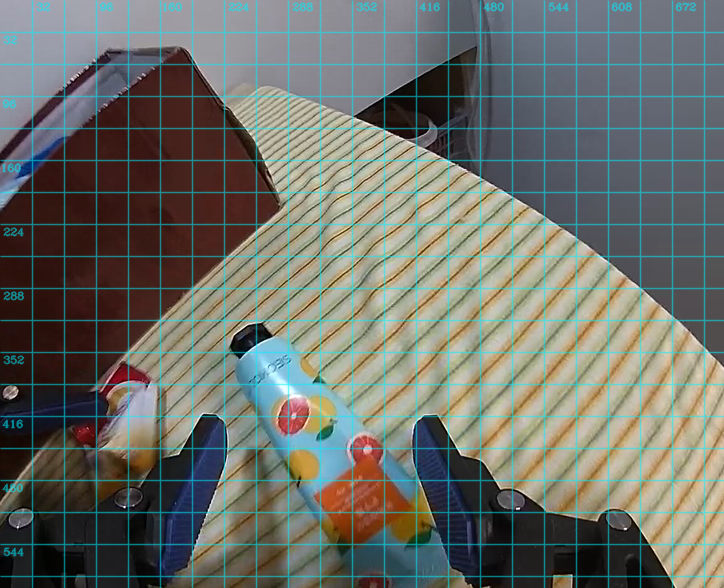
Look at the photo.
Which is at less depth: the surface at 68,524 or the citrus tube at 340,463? the surface at 68,524
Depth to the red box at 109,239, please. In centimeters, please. 13 centimeters
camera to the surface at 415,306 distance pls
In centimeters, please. 14 centimeters
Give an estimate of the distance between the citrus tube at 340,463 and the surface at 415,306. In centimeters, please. 6 centimeters
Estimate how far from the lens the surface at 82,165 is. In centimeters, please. 11 centimeters
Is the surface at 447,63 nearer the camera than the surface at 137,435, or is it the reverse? the surface at 137,435
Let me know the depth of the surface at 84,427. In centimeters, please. 12 centimeters
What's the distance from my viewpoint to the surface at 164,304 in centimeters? 17 centimeters
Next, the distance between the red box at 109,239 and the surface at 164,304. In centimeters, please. 5 centimeters
